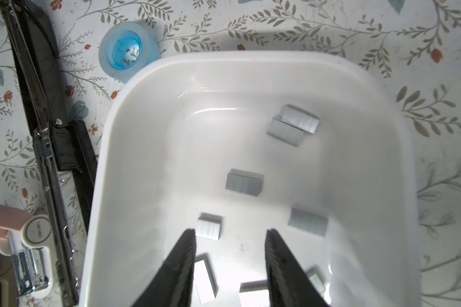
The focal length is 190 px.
If the arm carries something sideways from the staples to the black stapler, which direction does it move across the picture, right or left?
a) left
b) right
-> a) left
If the picture were mirrored top-to-bottom, would the staples then sit nearer the bottom edge than the black stapler?
a) no
b) yes
-> a) no
In this photo, which edge of the black stapler faces toward the staples: right or left?
a) right
b) left
-> a) right
Viewing this photo on a small screen that starts at the top and scrolls down, which of the black stapler or the staples comes into view last?
a) the staples
b) the black stapler
-> a) the staples
